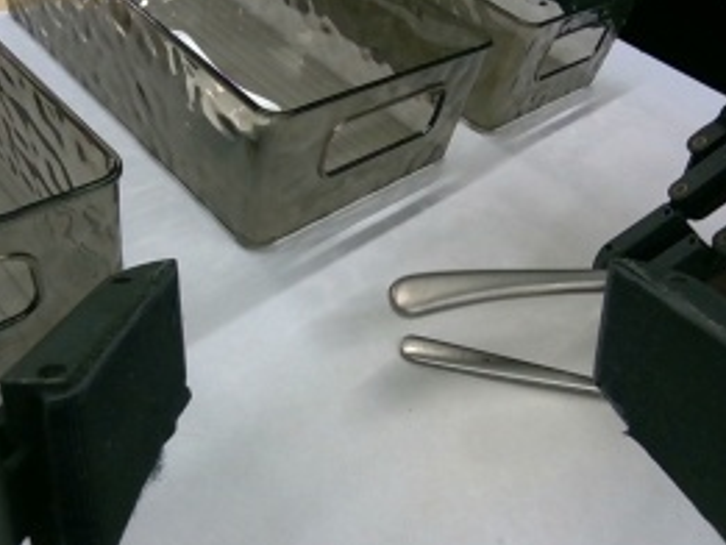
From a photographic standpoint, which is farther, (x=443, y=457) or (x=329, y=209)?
(x=329, y=209)

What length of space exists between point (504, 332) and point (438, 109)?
121mm

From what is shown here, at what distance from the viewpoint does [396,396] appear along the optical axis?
245 mm

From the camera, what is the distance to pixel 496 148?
38.6cm

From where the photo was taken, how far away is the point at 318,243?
0.294 meters

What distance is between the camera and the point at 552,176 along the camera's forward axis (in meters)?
0.378

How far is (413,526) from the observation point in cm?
21.1

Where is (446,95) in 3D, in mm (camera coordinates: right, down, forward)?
(43, -91, 310)

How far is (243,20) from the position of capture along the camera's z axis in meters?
0.425

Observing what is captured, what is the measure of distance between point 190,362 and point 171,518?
6.0cm

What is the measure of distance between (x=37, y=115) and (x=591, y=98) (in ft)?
1.279

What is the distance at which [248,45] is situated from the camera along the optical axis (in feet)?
1.323

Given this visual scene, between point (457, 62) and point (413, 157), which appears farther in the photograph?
point (413, 157)

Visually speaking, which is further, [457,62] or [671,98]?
[671,98]

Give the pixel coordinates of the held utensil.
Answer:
[490,290]

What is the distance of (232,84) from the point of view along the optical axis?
0.235 meters

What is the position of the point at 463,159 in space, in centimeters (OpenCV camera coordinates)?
(6.1, -6.9, 36.9)

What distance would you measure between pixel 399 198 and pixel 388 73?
9.1 cm

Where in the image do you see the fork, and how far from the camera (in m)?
(490, 365), 0.263 m
